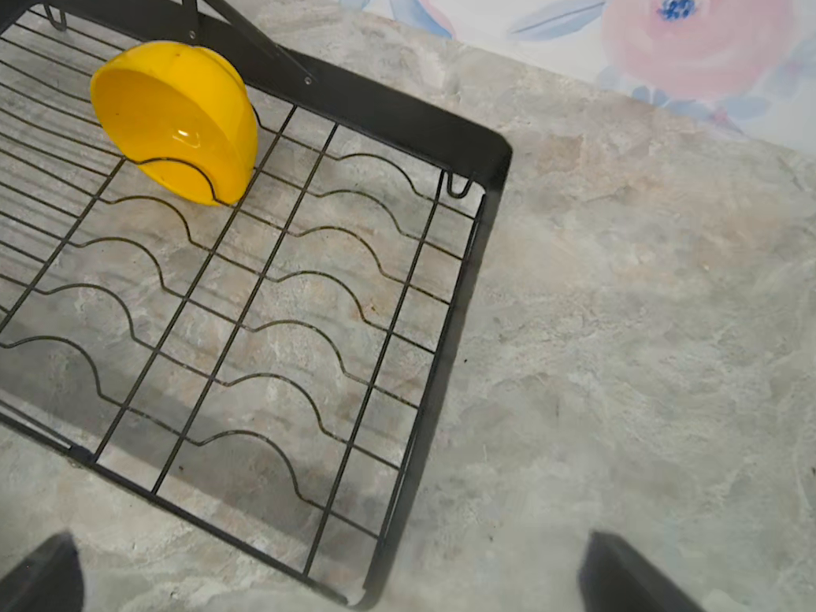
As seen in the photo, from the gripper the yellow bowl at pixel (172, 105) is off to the left.
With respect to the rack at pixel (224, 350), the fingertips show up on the right side of the frame.
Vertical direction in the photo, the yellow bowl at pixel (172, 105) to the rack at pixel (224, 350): down.
